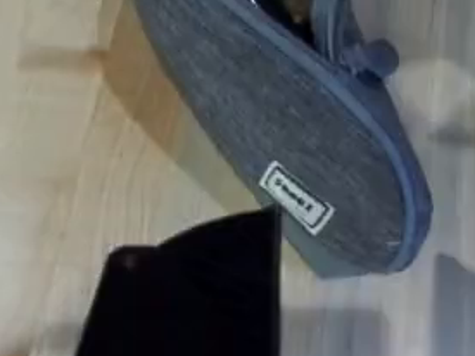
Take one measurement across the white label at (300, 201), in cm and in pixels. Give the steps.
Real span ≈ 3.8 cm
Edge pixels: (266, 169), (325, 224)
Apparent span = √((325 - 266)² + (224 - 169)²) = 81 px
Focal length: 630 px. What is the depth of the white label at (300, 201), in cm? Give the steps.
Distance = focal length × real span / apparent span = 630 × 3.8 / 81 = 29.6 cm
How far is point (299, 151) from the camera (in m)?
0.280
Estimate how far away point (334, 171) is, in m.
0.277
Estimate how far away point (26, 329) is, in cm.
30.6
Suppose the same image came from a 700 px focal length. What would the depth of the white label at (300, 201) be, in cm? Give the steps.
Distance = focal length × real span / apparent span = 700 × 3.8 / 81 = 32.8 cm
